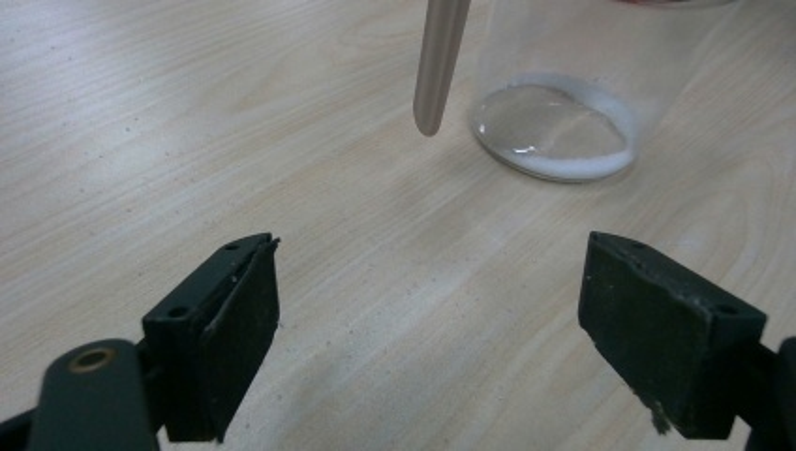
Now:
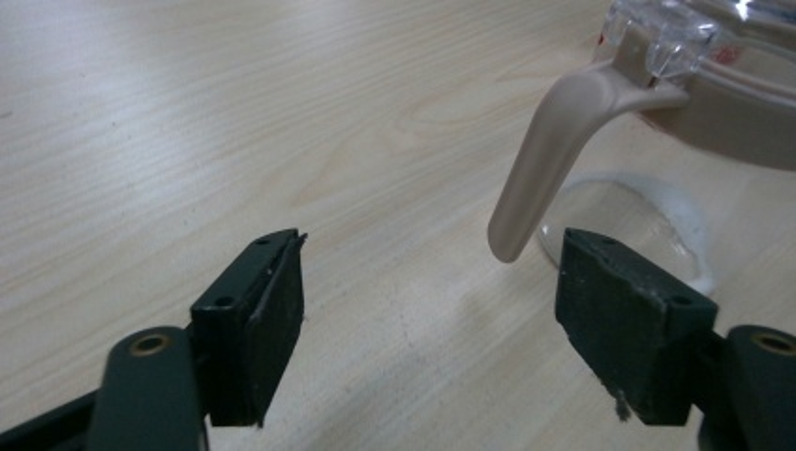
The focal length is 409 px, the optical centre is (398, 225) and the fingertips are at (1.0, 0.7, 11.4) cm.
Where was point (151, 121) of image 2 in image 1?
[91, 44]
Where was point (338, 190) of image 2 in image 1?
[280, 97]
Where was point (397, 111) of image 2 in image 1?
[340, 28]
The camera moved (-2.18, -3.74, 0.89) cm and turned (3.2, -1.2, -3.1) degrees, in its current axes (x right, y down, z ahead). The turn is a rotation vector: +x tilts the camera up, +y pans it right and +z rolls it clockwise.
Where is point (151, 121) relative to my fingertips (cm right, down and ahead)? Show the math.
Match in image 1: (91, 44)
Lens distortion: small
Corrected for the turn = (91, 44) rotated by (-3.2, 1.2, 3.1) degrees = (120, 58)
Parallax in y = 58 − 121 = -63 px
Pixels from centre = 58 − 225 = -167 px
Depth = (focal length × move down − pixels from centre × move ahead) / parallax = (409 × (-3.74) − (-167) × 0.89) / (-63) = (-1529.66 − (-148.63)) / (-63) = -1381.03 / (-63) = 21.9 cm
Right of the camera ≈ -13.4 cm
Down from the camera ≈ -5.7 cm
Offset = (right, down, depth) − fingertips = (-13.4, -5.7, 21.9) − (1.0, 0.7, 11.4) = (-14.4, -6.4, 10.5) cm
Between the fingers? no
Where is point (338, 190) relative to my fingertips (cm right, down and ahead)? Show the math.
Match in image 1: (280, 97)
Lens distortion: small
Corrected for the turn = (280, 97) rotated by (-3.2, 1.2, 3.1) degrees = (297, 117)
Parallax in y = 117 − 190 = -73 px
Pixels from centre = 117 − 225 = -108 px
Depth = (focal length × move down − pixels from centre × move ahead) / parallax = (409 × (-3.74) − (-108) × 0.89) / (-73) = (-1529.66 − (-96.12)) / (-73) = -1433.54 / (-73) = 19.6 cm
Right of the camera = (x − centre x) × depth / focal length = (338 − 398) × 19.6 / 409 = -2.9 cm
Down from the camera = (y − centre y) × depth / focal length = (190 − 225) × 19.6 / 409 = -1.7 cm
Offset = (right, down, depth) − fingertips = (-2.9, -1.7, 19.6) − (1.0, 0.7, 11.4) = (-3.9, -2.4, 8.2) cm
Between the fingers? no
